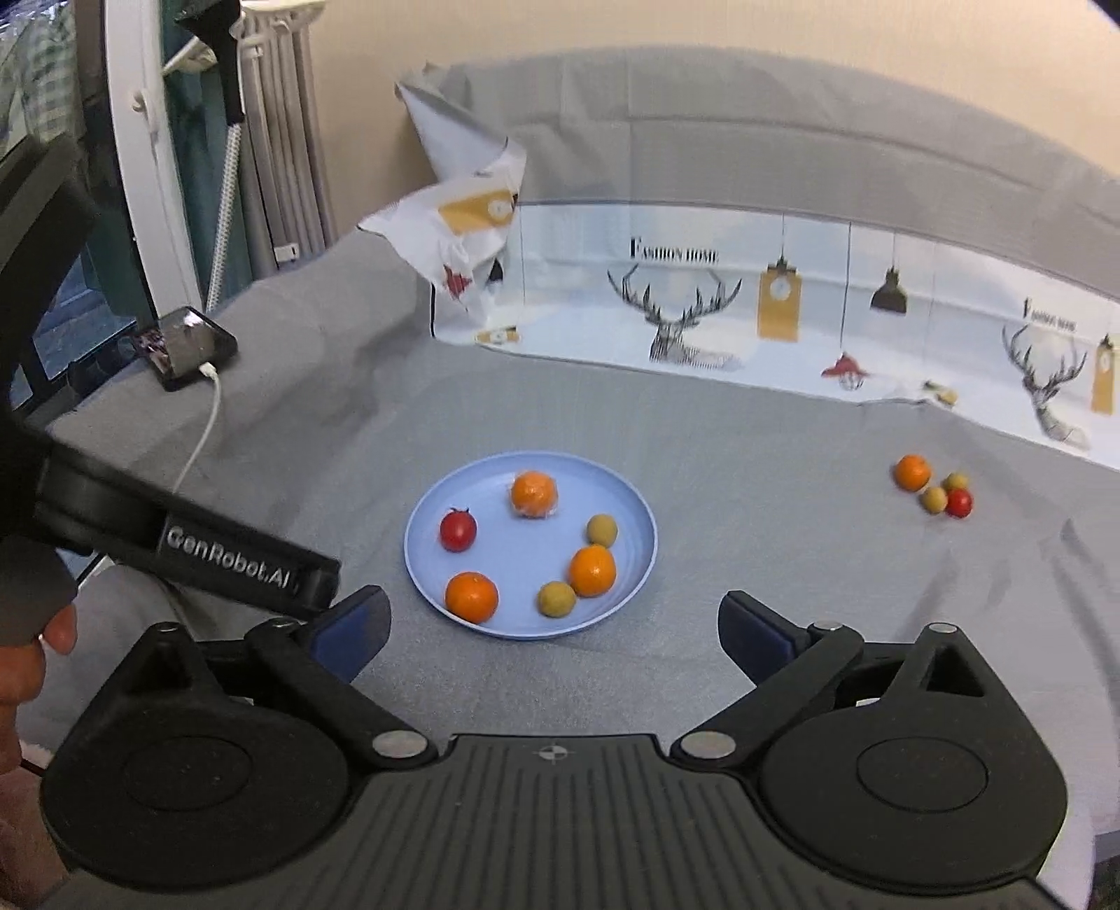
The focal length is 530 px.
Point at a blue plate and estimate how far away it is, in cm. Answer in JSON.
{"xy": [634, 515], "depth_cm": 41.6}
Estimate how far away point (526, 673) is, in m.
0.33
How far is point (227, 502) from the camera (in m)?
0.36
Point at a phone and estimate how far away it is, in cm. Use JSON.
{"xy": [184, 345], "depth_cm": 36.7}
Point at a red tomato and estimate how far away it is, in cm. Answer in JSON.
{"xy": [457, 530], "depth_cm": 40.0}
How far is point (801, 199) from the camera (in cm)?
57.4
